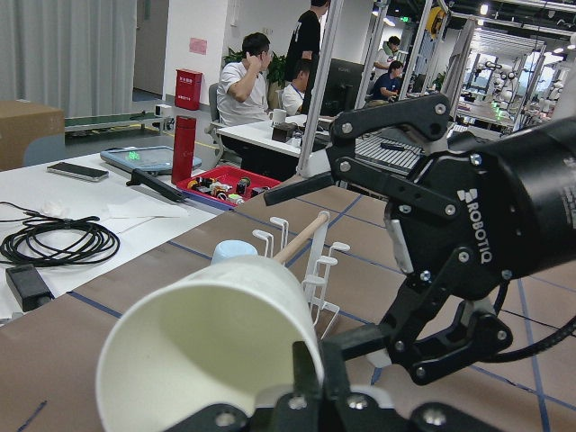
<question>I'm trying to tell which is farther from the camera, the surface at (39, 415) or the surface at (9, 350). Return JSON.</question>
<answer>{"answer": "surface at (9, 350)"}</answer>
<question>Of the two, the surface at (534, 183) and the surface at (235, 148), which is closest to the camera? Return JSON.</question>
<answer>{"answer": "surface at (534, 183)"}</answer>
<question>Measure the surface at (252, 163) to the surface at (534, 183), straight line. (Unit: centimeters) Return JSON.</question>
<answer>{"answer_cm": 201.7}</answer>
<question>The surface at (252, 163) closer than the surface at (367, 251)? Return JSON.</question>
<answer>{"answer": false}</answer>
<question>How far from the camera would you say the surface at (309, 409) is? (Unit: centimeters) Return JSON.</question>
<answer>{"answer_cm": 11.0}</answer>
